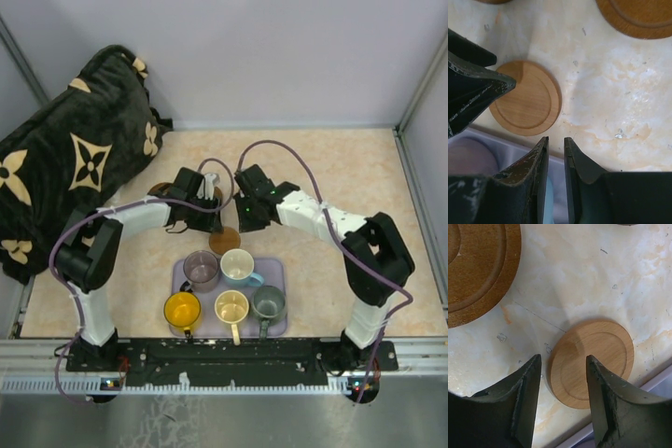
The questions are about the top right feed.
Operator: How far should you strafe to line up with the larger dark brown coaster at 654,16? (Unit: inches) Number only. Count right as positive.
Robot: 3.3
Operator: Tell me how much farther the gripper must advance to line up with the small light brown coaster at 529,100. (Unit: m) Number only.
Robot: 0.066
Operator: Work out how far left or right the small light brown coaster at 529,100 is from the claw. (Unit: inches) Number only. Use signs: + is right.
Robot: -1.3
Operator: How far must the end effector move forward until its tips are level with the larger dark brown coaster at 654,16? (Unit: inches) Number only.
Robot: 3.3
